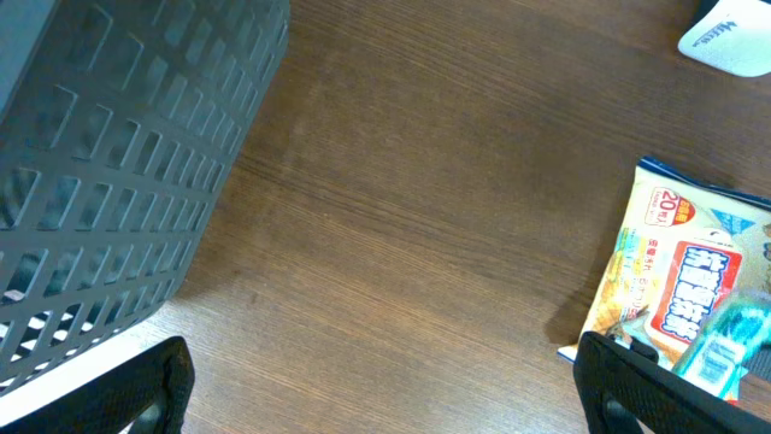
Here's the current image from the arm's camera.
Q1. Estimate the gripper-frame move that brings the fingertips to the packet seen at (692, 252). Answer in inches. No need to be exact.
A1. right by 11, then down by 5, then forward by 9

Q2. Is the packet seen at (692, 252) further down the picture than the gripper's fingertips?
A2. no

